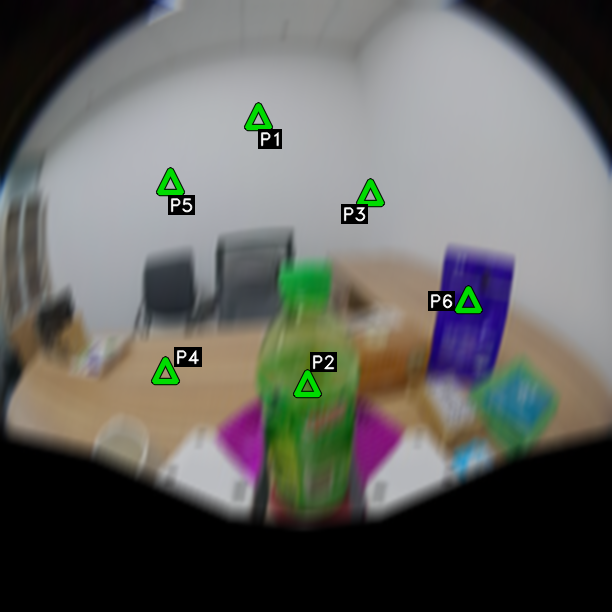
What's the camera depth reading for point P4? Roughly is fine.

38 cm.

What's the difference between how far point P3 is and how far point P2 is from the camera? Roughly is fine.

138 cm.

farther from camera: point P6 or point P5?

Point P5.

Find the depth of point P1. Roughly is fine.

117 cm.

